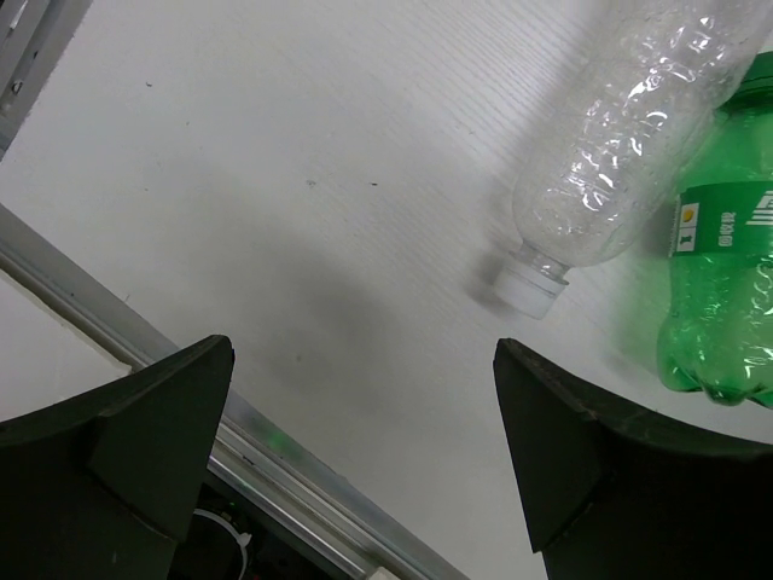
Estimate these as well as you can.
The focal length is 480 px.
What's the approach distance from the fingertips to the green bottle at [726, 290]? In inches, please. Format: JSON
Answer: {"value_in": 2.1}
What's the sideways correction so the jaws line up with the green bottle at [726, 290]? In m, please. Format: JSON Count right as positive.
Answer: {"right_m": 0.160}
